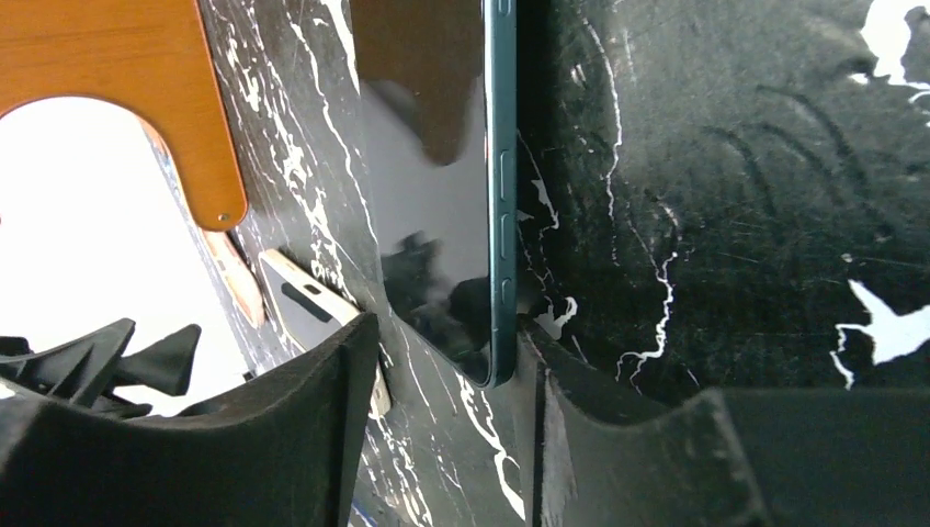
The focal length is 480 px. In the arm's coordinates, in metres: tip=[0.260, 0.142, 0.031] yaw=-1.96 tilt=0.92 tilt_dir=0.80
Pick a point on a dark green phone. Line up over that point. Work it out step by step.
Dark green phone: pixel (439, 198)
Spot straight below the gripper: (440, 324)
Offset right in the image: about 0.000 m
Offset up in the image: about 0.042 m
Image right, in the arm's axes = (cos(yaw), sin(yaw)) = (cos(-1.96), sin(-1.96)) = (-0.379, -0.925)
Image up, in the arm's axes = (-sin(yaw), cos(yaw)) = (0.925, -0.379)
Move = offset right * image right + offset up * image up = 0.000 * (-0.379, -0.925) + 0.042 * (0.925, -0.379) = (0.039, -0.016) m
New position = tip + move = (0.260, 0.142) + (0.039, -0.016) = (0.299, 0.126) m
Length of the move = sqrt(0.039^2 + (-0.016)^2) = 0.042 m
Lined up before moving (within 0.02 m)? 0.042 >= 0.02, so no
